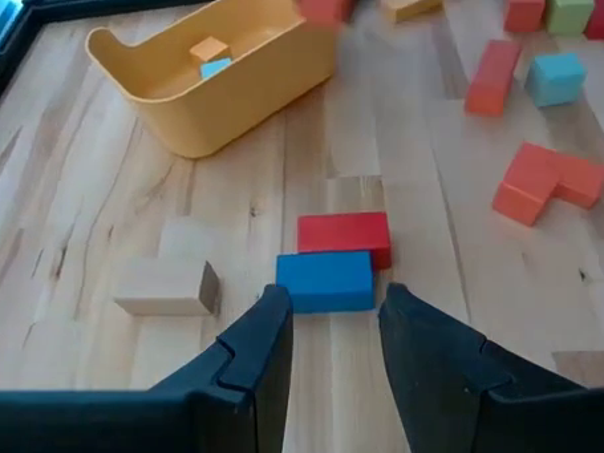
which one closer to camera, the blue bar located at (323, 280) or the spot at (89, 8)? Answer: Going with the blue bar located at (323, 280).
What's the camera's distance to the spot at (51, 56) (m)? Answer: It's about 0.498 meters away.
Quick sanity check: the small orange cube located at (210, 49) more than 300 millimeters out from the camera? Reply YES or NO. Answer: YES
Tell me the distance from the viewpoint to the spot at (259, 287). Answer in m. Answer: It's 0.301 meters away.
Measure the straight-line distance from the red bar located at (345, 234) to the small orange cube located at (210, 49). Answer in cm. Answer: Close to 24.5 centimeters.
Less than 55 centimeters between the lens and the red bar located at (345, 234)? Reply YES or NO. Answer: YES
